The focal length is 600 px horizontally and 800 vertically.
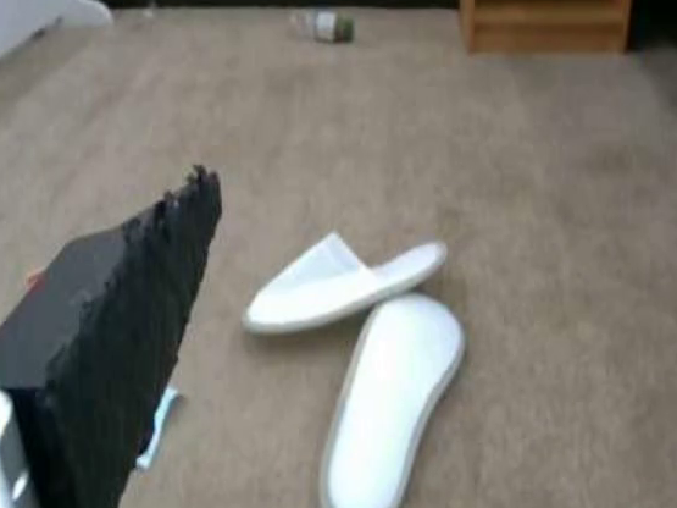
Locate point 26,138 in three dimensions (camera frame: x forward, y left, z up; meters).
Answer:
(1.212, 0.588, 0.168)

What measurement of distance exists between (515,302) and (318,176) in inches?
16.07

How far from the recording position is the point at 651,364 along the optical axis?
0.68 meters

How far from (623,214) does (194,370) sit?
25.74 inches

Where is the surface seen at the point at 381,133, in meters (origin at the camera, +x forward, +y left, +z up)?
(1.146, -0.085, 0.175)

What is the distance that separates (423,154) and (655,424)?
0.56m

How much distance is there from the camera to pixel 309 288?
0.74 m

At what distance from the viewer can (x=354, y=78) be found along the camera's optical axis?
1.34m

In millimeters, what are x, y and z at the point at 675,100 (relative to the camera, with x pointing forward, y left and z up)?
(1167, -711, 241)

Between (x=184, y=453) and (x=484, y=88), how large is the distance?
884mm

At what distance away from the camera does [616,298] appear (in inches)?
30.03

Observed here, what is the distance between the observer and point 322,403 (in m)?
0.69

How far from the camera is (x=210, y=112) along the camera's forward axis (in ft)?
4.10

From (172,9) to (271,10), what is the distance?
29.3 centimetres

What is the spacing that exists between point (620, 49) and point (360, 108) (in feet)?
2.22

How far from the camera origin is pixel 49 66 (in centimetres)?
148.4

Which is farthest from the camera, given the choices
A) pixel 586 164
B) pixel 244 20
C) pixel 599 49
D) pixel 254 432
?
pixel 244 20

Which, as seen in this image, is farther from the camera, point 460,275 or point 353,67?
point 353,67

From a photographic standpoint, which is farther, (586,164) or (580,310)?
(586,164)

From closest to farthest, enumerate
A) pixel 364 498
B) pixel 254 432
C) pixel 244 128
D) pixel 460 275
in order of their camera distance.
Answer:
1. pixel 364 498
2. pixel 254 432
3. pixel 460 275
4. pixel 244 128

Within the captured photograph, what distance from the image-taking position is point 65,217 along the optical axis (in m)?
1.00

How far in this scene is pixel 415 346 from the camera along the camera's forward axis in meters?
0.68
